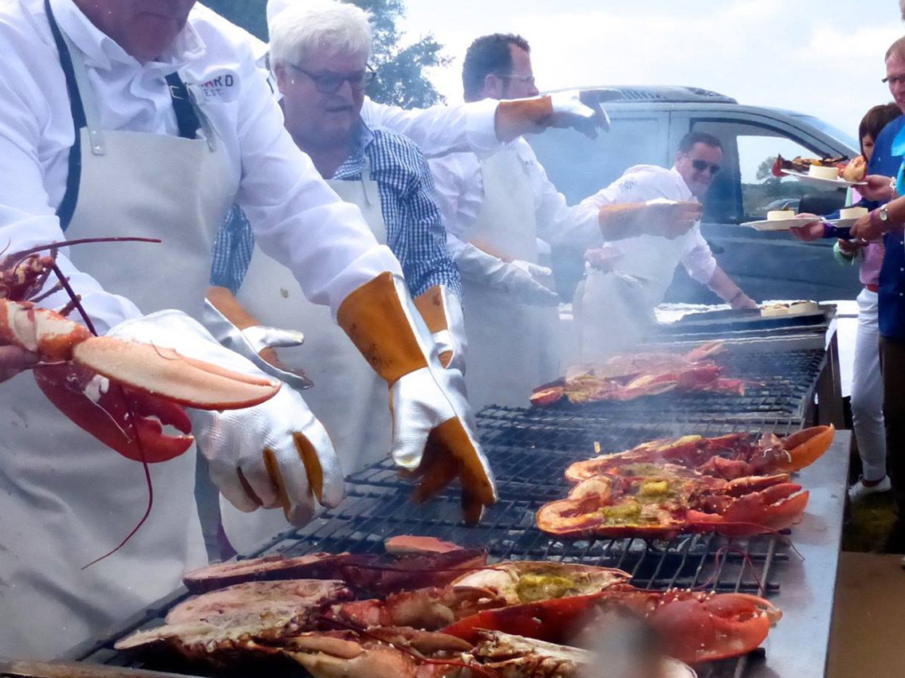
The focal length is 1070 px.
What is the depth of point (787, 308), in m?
6.121
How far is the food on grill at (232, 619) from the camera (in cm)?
171.1
